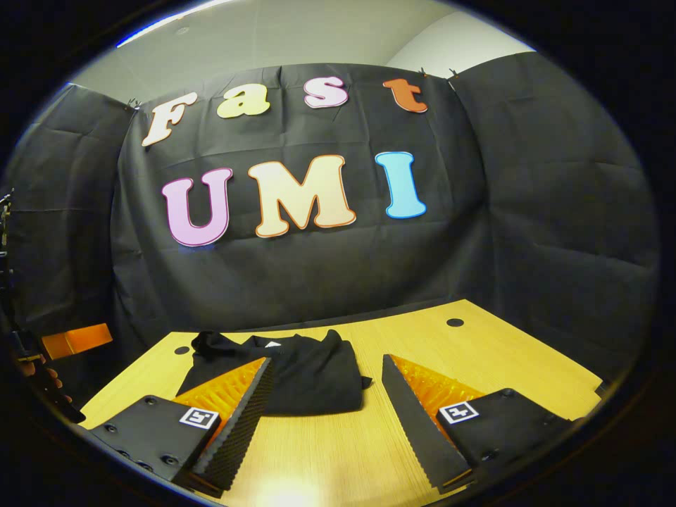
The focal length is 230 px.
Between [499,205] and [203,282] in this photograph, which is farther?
[499,205]

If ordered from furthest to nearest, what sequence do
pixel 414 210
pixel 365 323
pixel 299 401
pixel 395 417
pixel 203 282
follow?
1. pixel 414 210
2. pixel 203 282
3. pixel 365 323
4. pixel 299 401
5. pixel 395 417

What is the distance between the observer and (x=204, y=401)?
0.074 meters

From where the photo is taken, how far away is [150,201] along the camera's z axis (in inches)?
26.55

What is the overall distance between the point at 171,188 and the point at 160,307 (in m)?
0.545

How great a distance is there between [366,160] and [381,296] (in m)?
0.564

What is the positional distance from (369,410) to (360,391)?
0.144 ft

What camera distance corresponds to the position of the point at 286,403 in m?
0.307

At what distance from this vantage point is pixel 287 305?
0.770m

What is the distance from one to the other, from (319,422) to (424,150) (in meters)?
1.020

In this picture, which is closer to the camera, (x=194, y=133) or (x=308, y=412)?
(x=308, y=412)

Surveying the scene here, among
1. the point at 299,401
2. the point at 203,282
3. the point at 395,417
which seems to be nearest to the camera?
the point at 395,417

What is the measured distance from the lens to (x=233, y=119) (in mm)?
721

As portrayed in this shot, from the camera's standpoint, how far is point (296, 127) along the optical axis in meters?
0.764

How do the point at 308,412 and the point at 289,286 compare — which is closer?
the point at 308,412

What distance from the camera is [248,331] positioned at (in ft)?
2.456

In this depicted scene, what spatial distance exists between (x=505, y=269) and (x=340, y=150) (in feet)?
2.886

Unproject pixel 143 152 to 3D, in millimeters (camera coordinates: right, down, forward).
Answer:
(-799, -526, 630)

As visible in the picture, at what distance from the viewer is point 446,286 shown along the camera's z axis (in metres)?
0.864

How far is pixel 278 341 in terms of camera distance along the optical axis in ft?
1.841

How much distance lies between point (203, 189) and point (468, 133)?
45.43 inches

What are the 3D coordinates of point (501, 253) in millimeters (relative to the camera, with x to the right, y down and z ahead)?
(727, -24, 850)

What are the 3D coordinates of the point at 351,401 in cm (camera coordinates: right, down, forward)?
(2.7, 27.2, 31.1)
